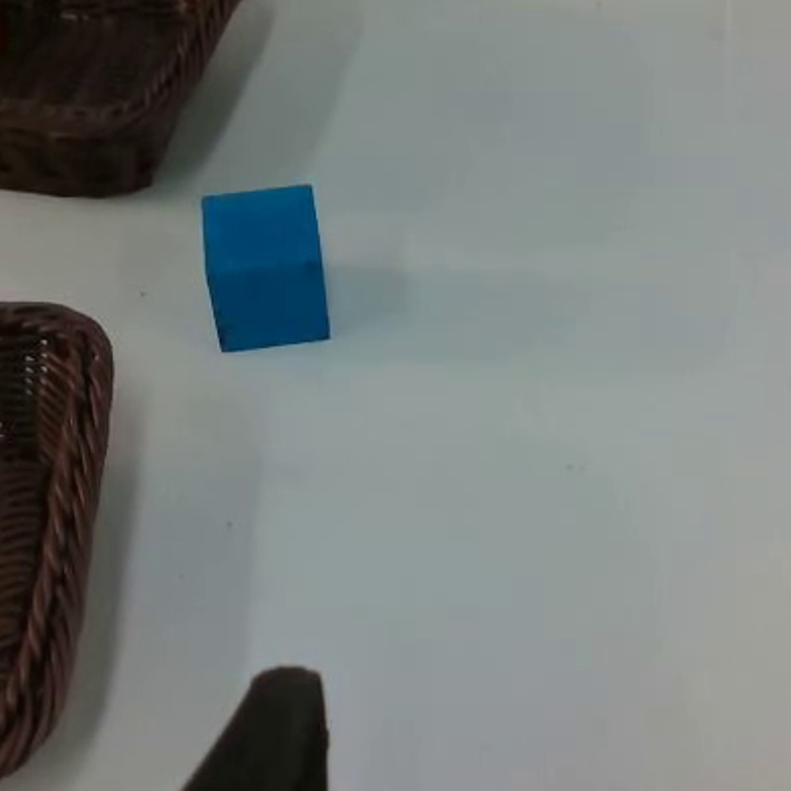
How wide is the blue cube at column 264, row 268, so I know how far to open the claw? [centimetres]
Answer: approximately 5 centimetres
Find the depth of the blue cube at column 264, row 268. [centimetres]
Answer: approximately 50 centimetres
